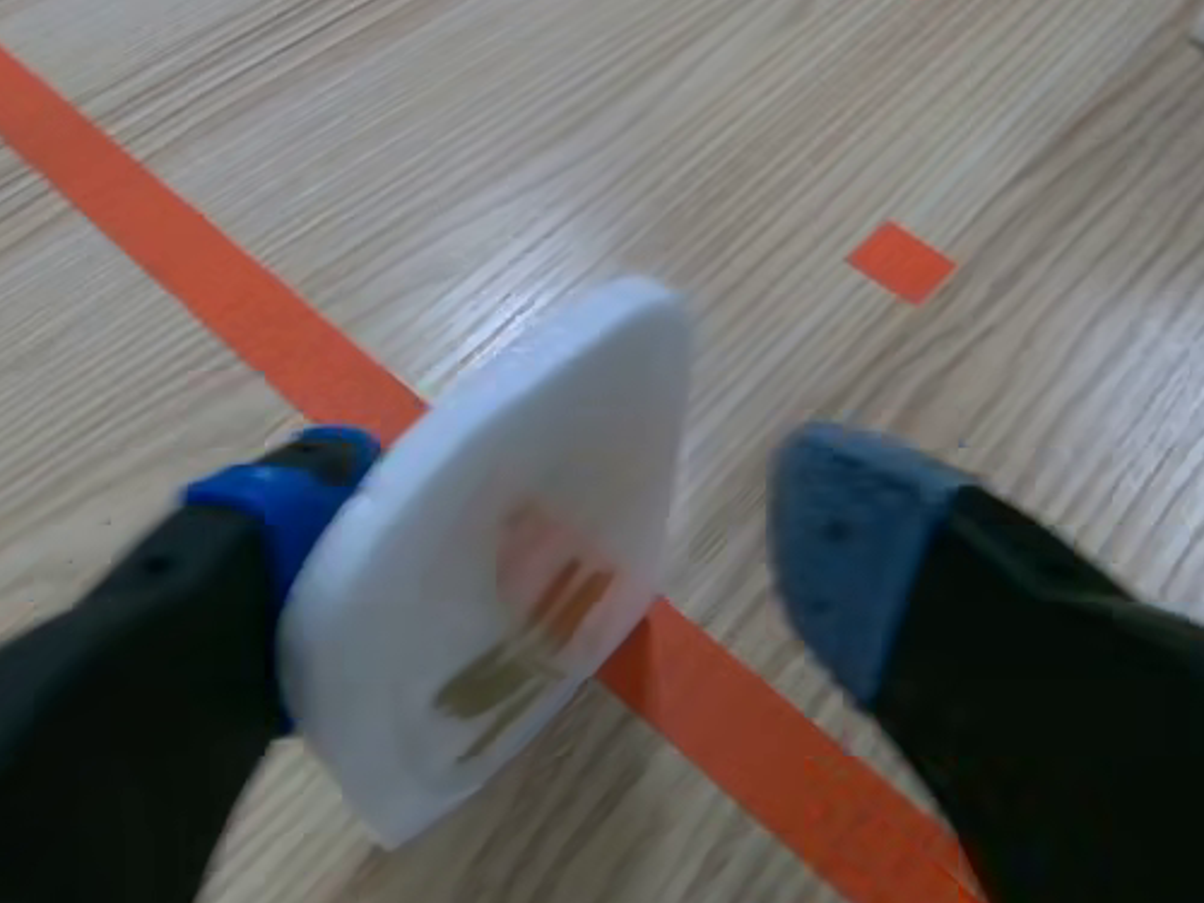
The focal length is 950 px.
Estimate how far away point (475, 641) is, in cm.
11.5
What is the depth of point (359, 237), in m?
0.222
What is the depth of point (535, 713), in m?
0.150
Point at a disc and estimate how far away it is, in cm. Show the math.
Position in the image: (487, 567)
Endpoints: (311, 743), (687, 367)
Size in the image = √((687 - 311)² + (743 - 367)²) = 532 px
Real size ≈ 6.2 cm
Depth = focal length × real size / size in the image = 950 × 6.2 / 532 = 11.1 cm
